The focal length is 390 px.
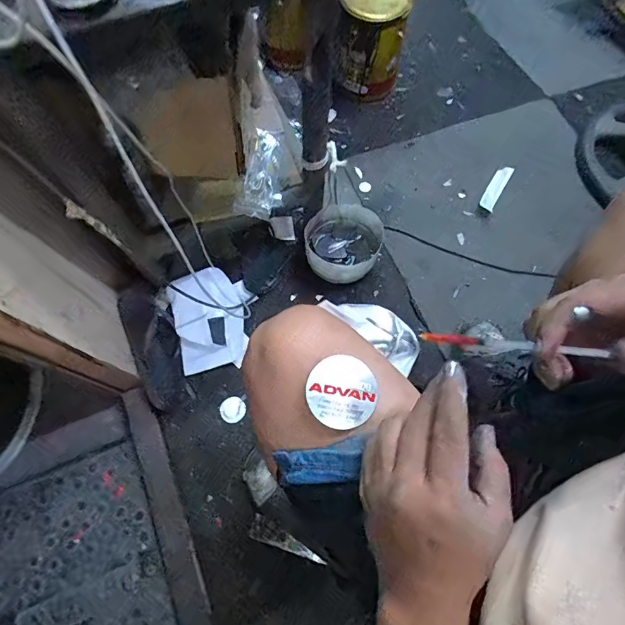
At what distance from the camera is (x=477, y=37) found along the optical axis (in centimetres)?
114.1

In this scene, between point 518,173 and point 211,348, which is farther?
point 518,173

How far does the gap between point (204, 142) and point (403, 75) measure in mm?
640

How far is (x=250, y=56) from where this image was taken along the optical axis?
59.7 cm

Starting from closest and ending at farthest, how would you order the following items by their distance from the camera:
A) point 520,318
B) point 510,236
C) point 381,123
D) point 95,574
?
point 95,574 → point 520,318 → point 510,236 → point 381,123

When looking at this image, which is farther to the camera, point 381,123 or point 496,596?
point 381,123

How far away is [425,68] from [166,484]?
1.190m

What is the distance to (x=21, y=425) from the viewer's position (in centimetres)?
74.4

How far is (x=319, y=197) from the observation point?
81.3 cm

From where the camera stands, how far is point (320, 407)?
0.312 meters

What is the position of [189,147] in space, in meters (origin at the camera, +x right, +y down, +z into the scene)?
(-0.202, -0.271, 0.647)

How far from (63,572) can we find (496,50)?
1568 millimetres

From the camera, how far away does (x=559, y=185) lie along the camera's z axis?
3.328 feet

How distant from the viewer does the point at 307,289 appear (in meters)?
0.849

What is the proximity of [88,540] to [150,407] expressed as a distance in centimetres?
23.6

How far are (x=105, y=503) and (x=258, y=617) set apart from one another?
0.322 metres

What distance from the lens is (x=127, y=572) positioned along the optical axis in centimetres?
65.1

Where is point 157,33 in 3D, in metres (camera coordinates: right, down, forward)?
(-0.200, -0.360, 0.509)

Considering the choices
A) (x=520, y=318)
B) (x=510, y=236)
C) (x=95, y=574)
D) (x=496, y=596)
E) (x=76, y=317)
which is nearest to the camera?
(x=496, y=596)

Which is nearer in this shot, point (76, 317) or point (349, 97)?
point (76, 317)

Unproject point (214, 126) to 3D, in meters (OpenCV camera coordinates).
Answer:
(-0.155, -0.295, 0.626)

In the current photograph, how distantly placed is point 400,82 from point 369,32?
0.555ft

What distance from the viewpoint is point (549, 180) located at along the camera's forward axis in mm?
1013
